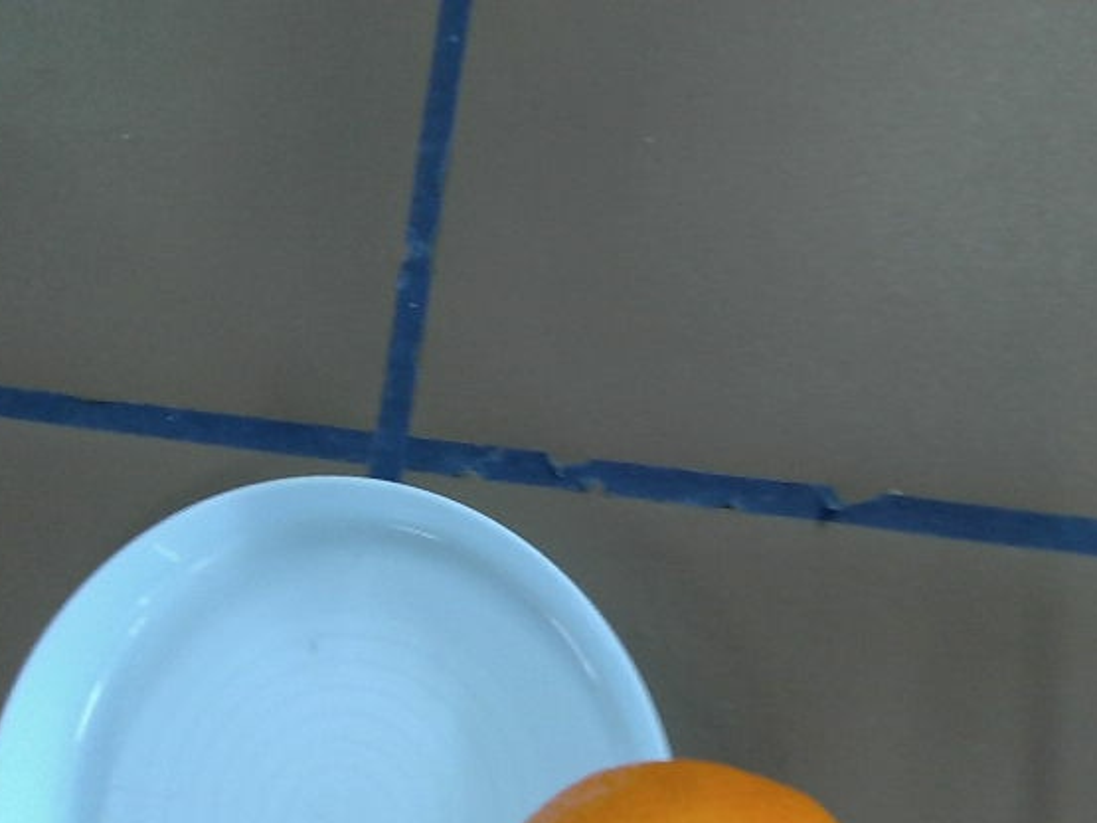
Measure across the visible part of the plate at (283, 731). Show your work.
True size ≈ 18.0 cm
Edges: (4, 713), (655, 713)
Apparent size = 655 - 4 = 651 px
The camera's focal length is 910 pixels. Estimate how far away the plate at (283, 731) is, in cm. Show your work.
Depth = focal length × true size / apparent size = 910 × 18.0 / 651 = 25.2 cm
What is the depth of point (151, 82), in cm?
29.6
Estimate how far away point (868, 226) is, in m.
0.26
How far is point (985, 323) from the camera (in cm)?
25.3
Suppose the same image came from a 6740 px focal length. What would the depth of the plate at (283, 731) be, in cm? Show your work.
Depth = focal length × true size / apparent size = 6740 × 18.0 / 651 = 186.4 cm
